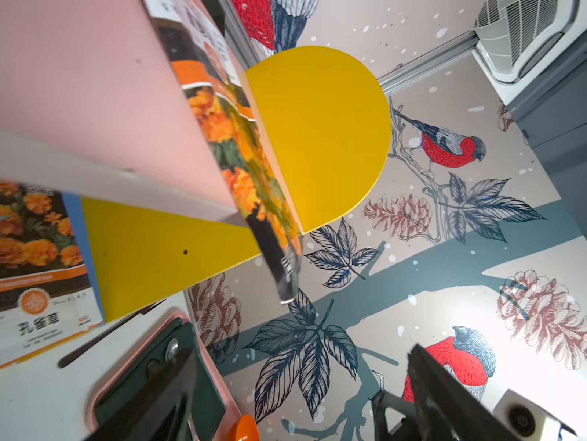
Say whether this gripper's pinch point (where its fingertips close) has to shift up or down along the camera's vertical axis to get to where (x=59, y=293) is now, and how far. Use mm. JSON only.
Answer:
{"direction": "down", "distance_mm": 24}

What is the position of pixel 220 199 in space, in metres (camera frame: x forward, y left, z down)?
(0.102, 0.029, -0.008)

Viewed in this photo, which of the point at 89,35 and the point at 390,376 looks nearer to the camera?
the point at 89,35

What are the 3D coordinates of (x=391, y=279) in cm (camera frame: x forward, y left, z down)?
(62.4, -25.0, 13.9)

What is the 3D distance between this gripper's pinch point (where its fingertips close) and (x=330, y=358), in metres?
0.623

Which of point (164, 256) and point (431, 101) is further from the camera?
point (431, 101)

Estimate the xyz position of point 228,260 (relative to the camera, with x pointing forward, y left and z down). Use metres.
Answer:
(0.282, 0.073, 0.041)

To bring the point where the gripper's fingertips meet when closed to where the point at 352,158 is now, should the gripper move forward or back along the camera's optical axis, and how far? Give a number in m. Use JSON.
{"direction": "forward", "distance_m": 0.162}

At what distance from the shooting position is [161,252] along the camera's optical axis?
303 mm

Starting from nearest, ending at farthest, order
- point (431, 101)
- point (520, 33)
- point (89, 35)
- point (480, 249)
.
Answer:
1. point (89, 35)
2. point (480, 249)
3. point (431, 101)
4. point (520, 33)

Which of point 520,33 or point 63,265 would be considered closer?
point 63,265

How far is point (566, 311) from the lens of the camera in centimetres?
52.7

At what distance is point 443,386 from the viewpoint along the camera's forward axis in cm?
7.2

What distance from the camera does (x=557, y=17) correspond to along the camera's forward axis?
1.383 m

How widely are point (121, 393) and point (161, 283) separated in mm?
277

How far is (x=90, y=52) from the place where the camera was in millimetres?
63

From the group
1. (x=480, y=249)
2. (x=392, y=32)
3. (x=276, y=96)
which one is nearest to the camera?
(x=276, y=96)

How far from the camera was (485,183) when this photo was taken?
0.587m

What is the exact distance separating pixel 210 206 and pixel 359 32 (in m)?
0.567

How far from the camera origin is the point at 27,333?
239 mm

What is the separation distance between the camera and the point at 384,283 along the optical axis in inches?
24.68

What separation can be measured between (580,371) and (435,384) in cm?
76.3

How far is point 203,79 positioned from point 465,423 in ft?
0.482

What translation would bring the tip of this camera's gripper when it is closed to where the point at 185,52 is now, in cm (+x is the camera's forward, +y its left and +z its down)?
(1.3, 5.1, -11.8)

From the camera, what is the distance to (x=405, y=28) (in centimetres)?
53.0

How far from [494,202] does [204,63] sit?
2.302 ft

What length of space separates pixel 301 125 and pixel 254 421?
2.295ft
